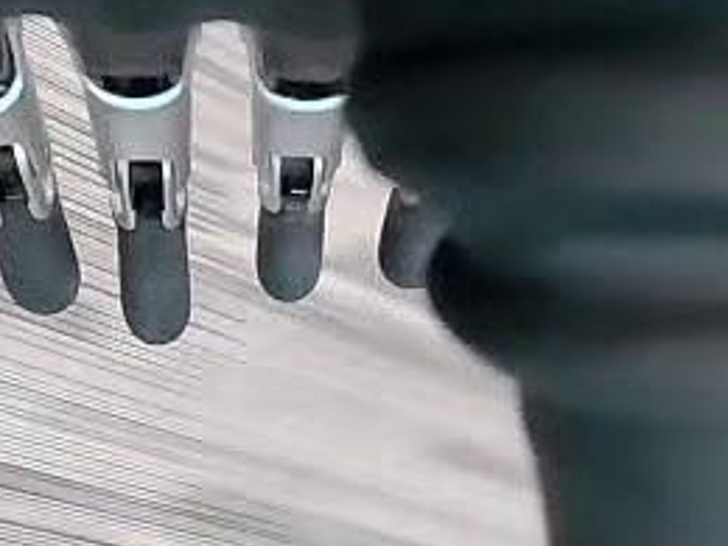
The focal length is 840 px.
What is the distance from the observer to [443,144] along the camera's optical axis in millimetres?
53

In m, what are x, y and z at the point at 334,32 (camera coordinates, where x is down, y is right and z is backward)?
(-0.019, -0.003, -0.073)

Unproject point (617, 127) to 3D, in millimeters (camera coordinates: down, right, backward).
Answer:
(-7, 12, -46)

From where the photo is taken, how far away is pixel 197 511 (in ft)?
1.915

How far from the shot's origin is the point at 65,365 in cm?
54.4

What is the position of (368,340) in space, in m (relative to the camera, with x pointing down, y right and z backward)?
(0.055, 0.003, -0.698)

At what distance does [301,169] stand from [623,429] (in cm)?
10.7

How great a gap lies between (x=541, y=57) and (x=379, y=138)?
0.012m

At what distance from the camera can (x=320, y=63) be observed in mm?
123

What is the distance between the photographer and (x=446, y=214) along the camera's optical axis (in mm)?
58

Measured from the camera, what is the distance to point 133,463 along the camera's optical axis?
1.841ft

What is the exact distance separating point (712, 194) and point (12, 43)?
9.1cm

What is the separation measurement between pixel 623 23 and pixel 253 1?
3.7cm

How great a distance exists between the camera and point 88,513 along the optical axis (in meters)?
0.535

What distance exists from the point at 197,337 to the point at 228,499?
0.123 metres

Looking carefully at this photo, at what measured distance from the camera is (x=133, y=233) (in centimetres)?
15.5

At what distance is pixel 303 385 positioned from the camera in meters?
0.655
